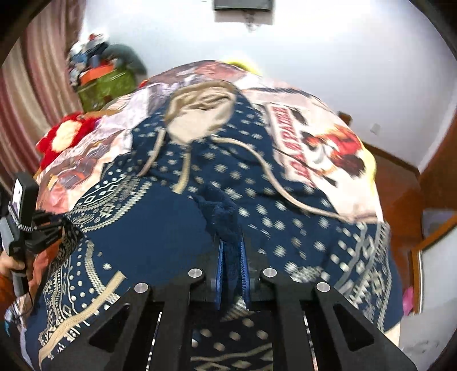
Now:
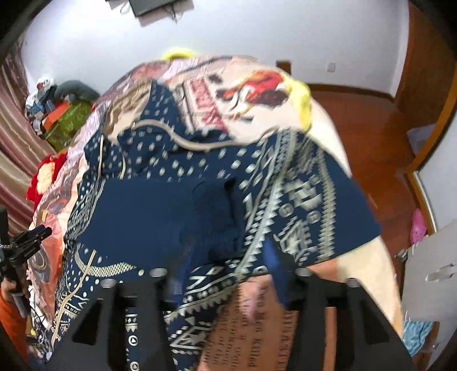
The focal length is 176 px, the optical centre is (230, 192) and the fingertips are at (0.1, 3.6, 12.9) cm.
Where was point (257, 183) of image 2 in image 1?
[358, 271]
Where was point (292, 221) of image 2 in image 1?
[367, 306]
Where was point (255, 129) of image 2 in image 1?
[342, 200]
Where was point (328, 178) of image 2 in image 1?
[389, 271]
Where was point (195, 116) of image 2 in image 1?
[282, 155]
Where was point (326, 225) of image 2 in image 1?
[382, 311]
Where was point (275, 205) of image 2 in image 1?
[362, 292]
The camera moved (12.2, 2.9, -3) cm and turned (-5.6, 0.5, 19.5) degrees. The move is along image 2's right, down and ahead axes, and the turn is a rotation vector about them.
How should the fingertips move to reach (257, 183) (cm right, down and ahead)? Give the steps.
Same point in image 1: (358, 271)
Lens distortion: too large to triangulate
Depth ≈ 16.7 cm
Right of the camera = (x − centre x) × depth / focal length = (257 − 230) × 16.7 / 176 = 2.6 cm
Down from the camera = (y − centre y) × depth / focal length = (183 − 192) × 16.7 / 176 = -0.9 cm
Offset = (right, down, depth) − fingertips = (2.6, -0.9, 16.7) − (0.1, 3.6, 12.9) = (2.5, -4.5, 3.8) cm
Between the fingers? no
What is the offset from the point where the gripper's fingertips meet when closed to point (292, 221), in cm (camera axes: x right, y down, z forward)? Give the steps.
Same point in image 1: (367, 306)
Lens distortion: too large to triangulate
Depth ≈ 15.5 cm
Right of the camera ≈ 5.8 cm
Down from the camera ≈ 2.7 cm
Offset = (right, down, depth) − fingertips = (5.8, 2.7, 15.5) − (0.1, 3.6, 12.9) = (5.7, -0.9, 2.6) cm
Between the fingers? no
